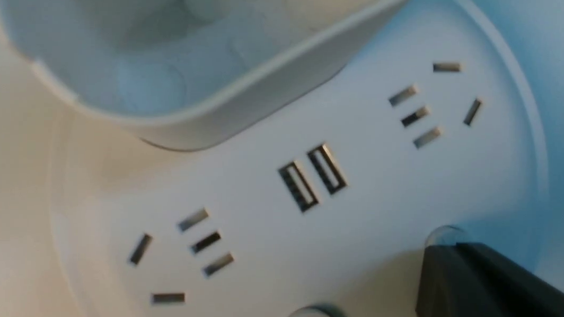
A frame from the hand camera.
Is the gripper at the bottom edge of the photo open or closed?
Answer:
The gripper is open, with its tips apart.
For the spot seen at [263, 76] and the spot seen at [440, 235], whose distance to the camera is larger? Use a full sentence.
Answer:
Comparing the spot seen at [440, 235] and the spot seen at [263, 76], the more distant object is the spot seen at [440, 235].
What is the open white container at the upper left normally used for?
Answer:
Holding or storing items
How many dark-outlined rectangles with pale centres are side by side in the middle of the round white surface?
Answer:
There are two dark-outlined rectangles.
